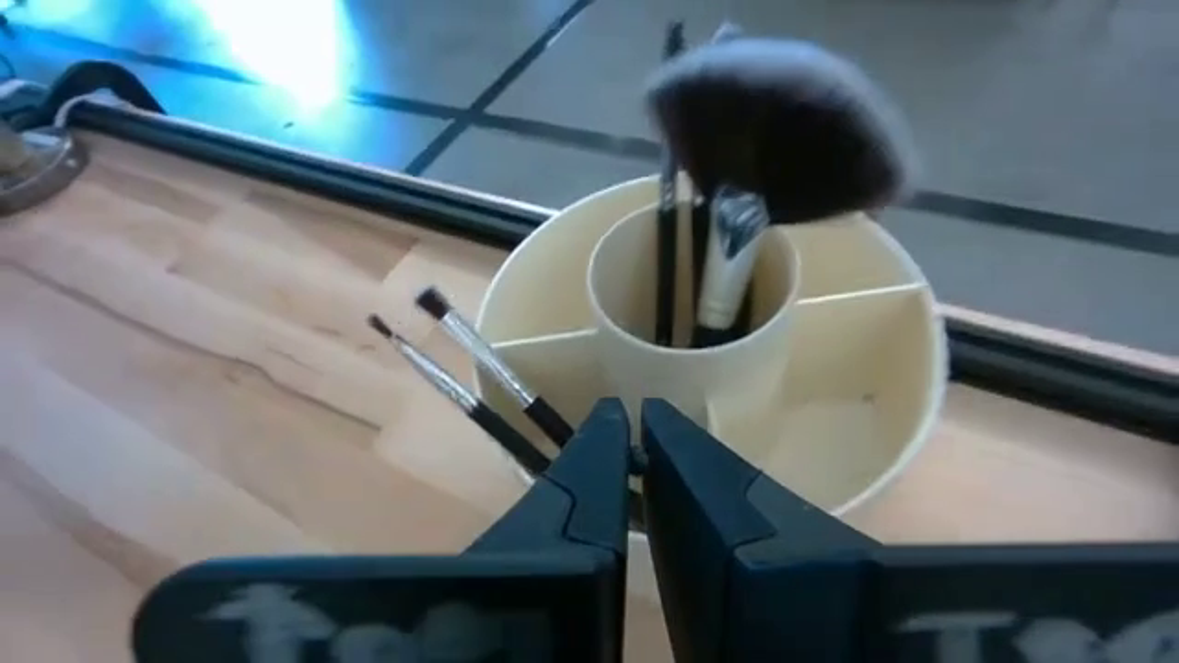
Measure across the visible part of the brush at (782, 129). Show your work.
True size ≈ 5.1 cm
Edge pixels: (692, 176), (872, 84)
Apparent size = √((872 - 692)² + (176 - 84)²) = 202 px
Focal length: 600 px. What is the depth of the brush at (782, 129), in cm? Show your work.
Distance = focal length · true size / apparent size = 600 · 5.1 / 202 = 15.1 cm
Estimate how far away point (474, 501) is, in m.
0.268
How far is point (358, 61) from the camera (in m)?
2.434
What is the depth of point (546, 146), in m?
1.875
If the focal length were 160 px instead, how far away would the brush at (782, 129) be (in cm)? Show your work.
Distance = focal length · true size / apparent size = 160 · 5.1 / 202 = 4.0 cm
